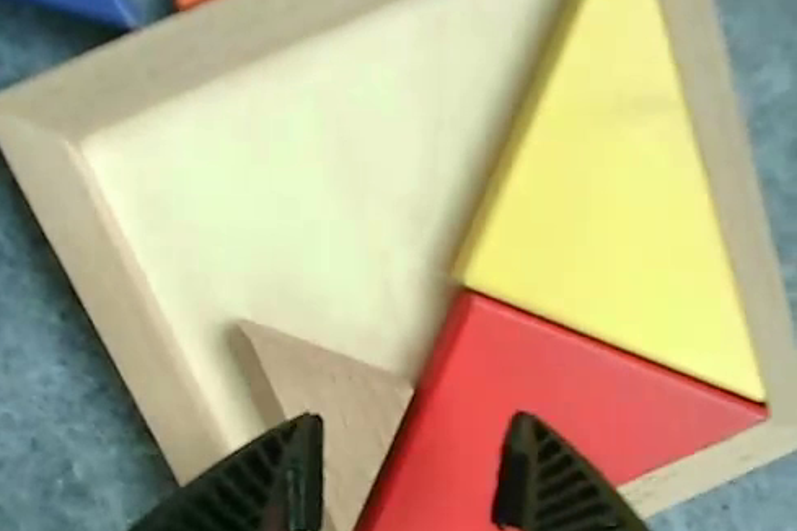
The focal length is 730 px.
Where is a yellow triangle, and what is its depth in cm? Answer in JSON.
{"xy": [595, 236], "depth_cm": 13.5}
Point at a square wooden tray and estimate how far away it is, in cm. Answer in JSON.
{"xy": [269, 158], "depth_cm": 13.2}
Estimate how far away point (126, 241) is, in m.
0.131
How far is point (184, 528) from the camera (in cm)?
9.4
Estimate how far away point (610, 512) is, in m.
0.097
